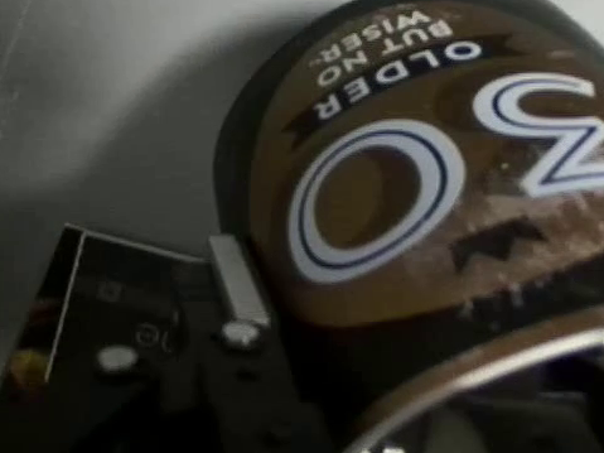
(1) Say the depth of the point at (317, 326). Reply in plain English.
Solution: The distance from the camera to the point at (317, 326) is 13.2 centimetres.
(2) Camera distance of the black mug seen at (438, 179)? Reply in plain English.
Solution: The black mug seen at (438, 179) has a depth from the camera of 13.5 centimetres.
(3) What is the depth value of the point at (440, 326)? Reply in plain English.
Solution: In this image, the depth of the point at (440, 326) is roughly 12.1 centimetres.
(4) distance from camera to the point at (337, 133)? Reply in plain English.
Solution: The estimated depth of the point at (337, 133) from the camera is 15.0 centimetres.
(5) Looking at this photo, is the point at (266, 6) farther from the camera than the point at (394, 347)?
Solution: Yes.
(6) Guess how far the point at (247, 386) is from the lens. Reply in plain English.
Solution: In this image, the depth of the point at (247, 386) is roughly 10.9 centimetres.
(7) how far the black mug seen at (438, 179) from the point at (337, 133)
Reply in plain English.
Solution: A straight line from the black mug seen at (438, 179) to the point at (337, 133) would be 2.2 centimetres long.
